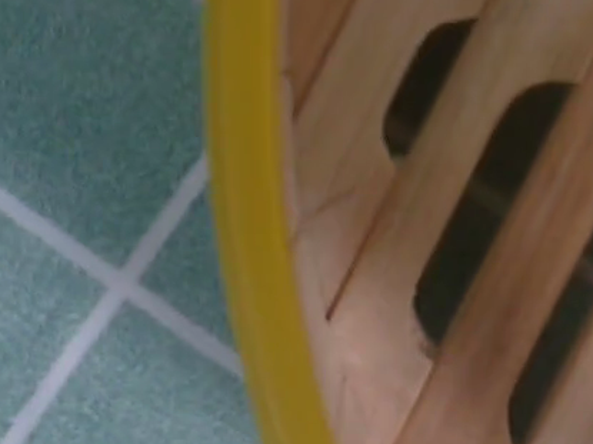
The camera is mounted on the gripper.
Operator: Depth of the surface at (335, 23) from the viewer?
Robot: 15.2 centimeters
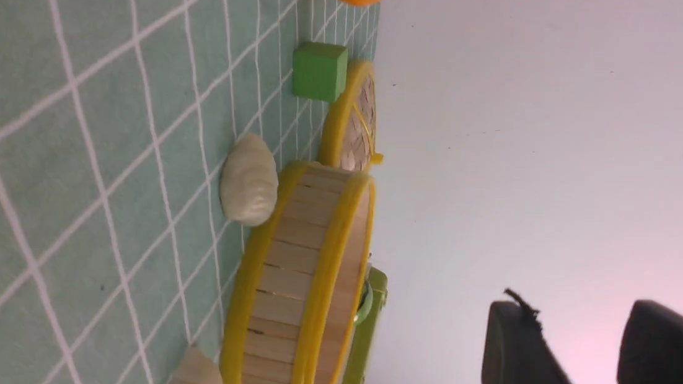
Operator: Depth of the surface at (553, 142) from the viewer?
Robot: 79.1 centimeters
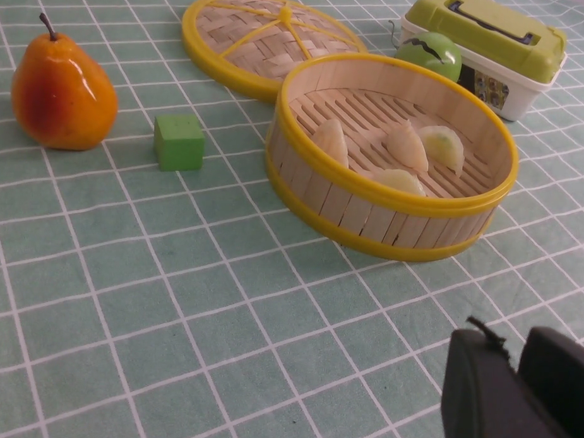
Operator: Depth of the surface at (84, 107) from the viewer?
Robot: 44.4 centimeters
